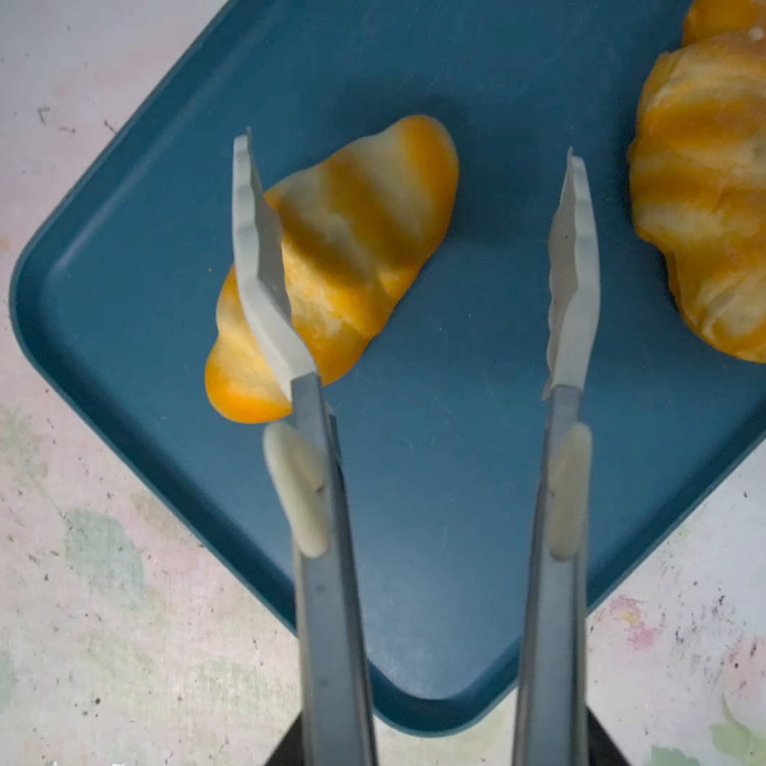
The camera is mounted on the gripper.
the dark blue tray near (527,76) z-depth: 19.7 cm
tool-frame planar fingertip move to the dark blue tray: 4.0 cm to the right and 12.6 cm up
